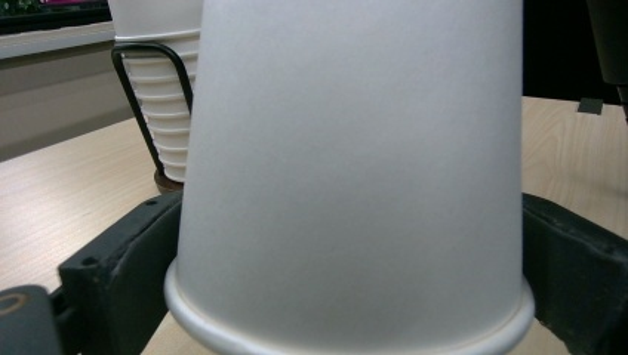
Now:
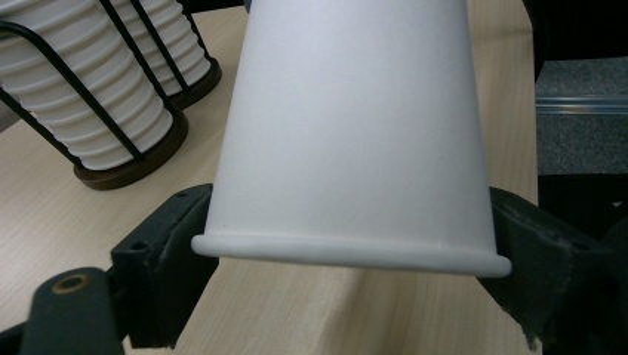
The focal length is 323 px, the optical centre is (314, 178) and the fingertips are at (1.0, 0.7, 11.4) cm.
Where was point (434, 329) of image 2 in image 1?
out of view
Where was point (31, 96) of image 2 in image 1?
[152, 105]
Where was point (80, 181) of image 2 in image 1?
[156, 185]
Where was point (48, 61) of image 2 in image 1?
[178, 81]
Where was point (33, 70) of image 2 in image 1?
[163, 85]
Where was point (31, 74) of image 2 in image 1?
[161, 88]
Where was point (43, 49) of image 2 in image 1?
[180, 71]
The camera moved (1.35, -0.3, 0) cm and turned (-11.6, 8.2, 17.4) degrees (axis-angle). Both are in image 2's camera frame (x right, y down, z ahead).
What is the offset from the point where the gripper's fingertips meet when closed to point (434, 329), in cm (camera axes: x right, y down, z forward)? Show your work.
In image 1: out of view, so can't triangulate
Estimated depth ≈ 13.7 cm
Right of the camera = (x − centre x) × depth / focal length = (434 − 314) × 13.7 / 323 = 5.1 cm
Down from the camera = (y − centre y) × depth / focal length = (329 − 178) × 13.7 / 323 = 6.4 cm
From the fingertips = (right, down, depth) − fingertips = (5.1, 6.4, 13.7) − (1.0, 0.7, 11.4) = (4.1, 5.7, 2.3) cm
Would closing now pinch that exact spot? no
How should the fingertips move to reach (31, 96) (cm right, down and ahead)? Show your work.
In image 1: (152, 105)
Lens distortion: small
Without the rotation = (152, 105) rotated by (11.6, -8.2, -17.4) degrees = (50, 92)
Disparity in x = 50 − 31 = 19 px
Pixels from centre = 50 − 314 = -264 px
Depth = (focal length × move right − pixels from centre × move ahead) / disparity = (323 × 1.35 − (-264) × 0) / 19 = (436.05 − 0) / 19 = 436.05 / 19 = 22.9 cm
Right of the camera ≈ -20.3 cm
Down from the camera ≈ -5.8 cm
From the fingertips = (right, down, depth) − fingertips = (-20.3, -5.8, 22.9) − (1.0, 0.7, 11.4) = (-21.3, -6.5, 11.5) cm
Would closing now pinch that exact spot? no
